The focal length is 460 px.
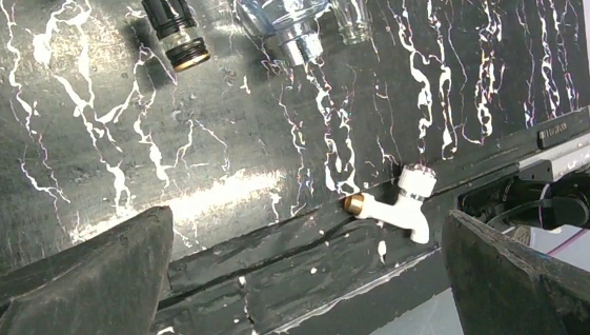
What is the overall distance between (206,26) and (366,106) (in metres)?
0.186

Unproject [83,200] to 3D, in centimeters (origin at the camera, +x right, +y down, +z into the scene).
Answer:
(-16.0, 2.5, 35.1)

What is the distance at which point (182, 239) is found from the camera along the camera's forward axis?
0.391 meters

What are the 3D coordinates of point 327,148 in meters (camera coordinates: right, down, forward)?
(0.034, -0.020, 0.461)

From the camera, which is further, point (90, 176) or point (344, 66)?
point (344, 66)

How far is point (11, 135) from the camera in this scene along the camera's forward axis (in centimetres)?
32.5

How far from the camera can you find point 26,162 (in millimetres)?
331

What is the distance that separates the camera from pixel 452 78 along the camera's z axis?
1.795ft

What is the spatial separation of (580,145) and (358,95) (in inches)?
17.75

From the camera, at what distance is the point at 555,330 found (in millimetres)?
78

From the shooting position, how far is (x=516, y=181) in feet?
1.922

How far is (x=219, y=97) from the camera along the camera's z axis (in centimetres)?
40.1

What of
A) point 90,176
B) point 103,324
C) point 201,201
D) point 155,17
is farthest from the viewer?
point 201,201

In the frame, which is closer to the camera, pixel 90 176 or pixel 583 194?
pixel 90 176

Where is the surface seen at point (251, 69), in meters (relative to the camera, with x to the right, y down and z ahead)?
(-0.039, -0.089, 0.415)

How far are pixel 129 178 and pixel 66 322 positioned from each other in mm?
293

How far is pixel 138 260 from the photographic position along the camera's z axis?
4.80 inches

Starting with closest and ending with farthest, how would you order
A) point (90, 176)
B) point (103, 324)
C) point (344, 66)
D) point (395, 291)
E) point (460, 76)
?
point (103, 324) → point (90, 176) → point (344, 66) → point (395, 291) → point (460, 76)

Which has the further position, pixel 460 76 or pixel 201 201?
pixel 460 76

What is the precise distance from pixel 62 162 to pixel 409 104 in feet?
1.166

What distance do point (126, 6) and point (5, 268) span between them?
21.2cm

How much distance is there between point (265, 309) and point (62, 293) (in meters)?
0.368

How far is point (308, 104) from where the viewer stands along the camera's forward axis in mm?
446
